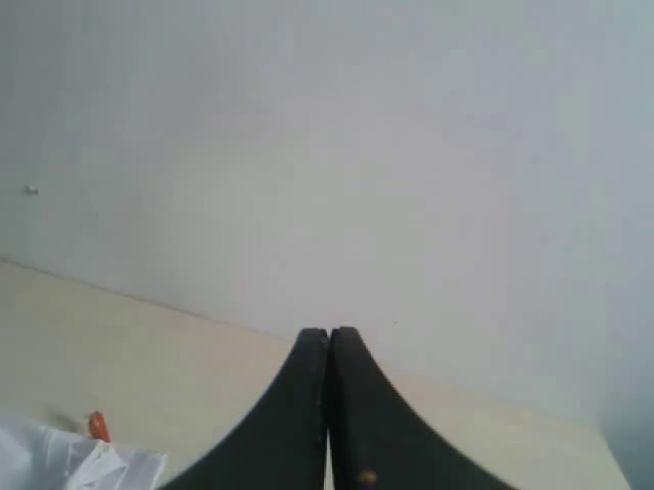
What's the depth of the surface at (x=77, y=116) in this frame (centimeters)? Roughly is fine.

The surface at (x=77, y=116) sits about 62 cm away.

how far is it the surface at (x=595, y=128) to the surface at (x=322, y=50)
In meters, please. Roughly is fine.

My estimate is 0.30 m.

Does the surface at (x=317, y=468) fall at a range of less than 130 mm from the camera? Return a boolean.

true

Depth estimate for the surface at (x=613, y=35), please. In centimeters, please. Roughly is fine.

I'd estimate 50 cm.

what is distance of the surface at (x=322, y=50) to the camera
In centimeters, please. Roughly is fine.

The depth is 54 cm.

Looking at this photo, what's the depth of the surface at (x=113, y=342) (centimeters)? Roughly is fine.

About 64 cm.

